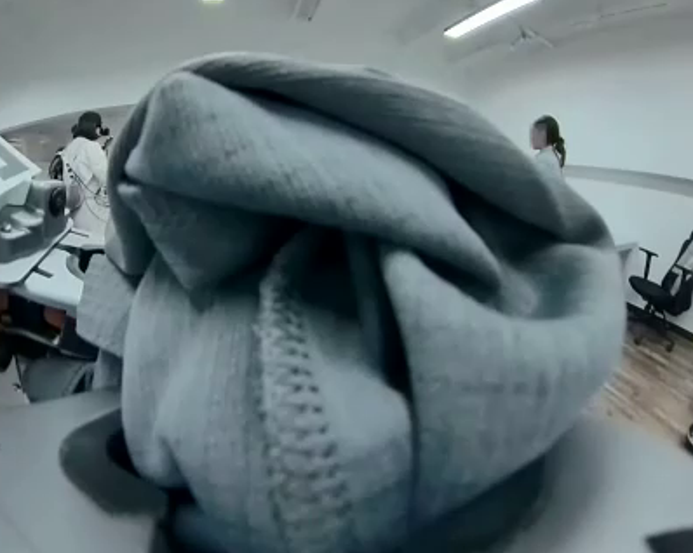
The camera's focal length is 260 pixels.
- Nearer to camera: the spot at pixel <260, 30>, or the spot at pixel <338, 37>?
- Closer: the spot at pixel <260, 30>
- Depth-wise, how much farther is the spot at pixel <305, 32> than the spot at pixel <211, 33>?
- Just about 44 centimetres.
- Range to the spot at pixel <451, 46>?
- The depth is 323 centimetres.
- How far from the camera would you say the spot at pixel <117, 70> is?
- Somewhere near 198 centimetres.
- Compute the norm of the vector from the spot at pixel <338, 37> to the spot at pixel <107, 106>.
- Around 348 centimetres, point to point.
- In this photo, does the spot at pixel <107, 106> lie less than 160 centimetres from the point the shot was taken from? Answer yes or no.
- no
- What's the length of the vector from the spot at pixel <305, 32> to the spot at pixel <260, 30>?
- About 64 centimetres, straight-line.
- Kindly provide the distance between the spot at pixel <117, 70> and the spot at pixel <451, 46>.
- 504 centimetres
